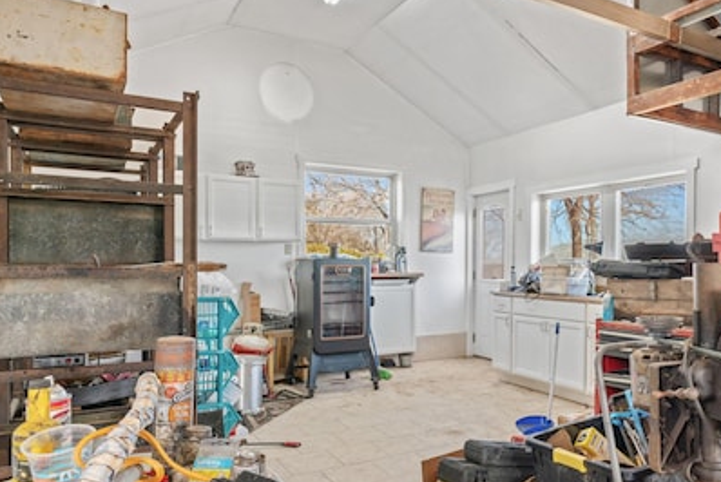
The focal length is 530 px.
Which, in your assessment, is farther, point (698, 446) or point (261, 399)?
point (261, 399)

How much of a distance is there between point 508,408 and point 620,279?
1408 millimetres

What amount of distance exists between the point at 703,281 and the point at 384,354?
4498 millimetres

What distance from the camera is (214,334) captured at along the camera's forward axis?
3.39m

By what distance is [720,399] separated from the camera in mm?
1575

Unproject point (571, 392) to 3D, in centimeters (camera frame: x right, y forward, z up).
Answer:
(189, 449, -135)

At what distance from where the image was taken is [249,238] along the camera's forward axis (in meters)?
5.61

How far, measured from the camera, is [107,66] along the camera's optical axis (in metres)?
2.00

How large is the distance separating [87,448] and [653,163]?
4695 millimetres

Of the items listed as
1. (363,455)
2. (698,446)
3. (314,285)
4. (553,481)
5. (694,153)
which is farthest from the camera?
(314,285)

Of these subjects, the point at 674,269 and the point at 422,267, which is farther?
the point at 422,267

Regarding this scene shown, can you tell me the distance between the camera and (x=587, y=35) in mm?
4241

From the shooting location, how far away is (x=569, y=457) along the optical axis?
2.03 m

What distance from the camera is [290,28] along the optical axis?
228 inches

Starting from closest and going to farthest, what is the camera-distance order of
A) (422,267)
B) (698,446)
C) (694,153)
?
(698,446)
(694,153)
(422,267)

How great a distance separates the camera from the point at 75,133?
8.50ft

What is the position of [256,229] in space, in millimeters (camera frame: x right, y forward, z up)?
(-1021, 5621, 110)

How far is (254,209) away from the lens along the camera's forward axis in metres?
5.63

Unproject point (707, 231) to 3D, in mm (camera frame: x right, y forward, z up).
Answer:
(2831, 4007, 82)

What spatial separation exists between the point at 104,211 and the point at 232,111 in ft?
11.0

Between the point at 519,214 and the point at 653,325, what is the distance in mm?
3697

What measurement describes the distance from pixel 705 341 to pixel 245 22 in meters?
5.29

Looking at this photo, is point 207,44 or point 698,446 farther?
point 207,44
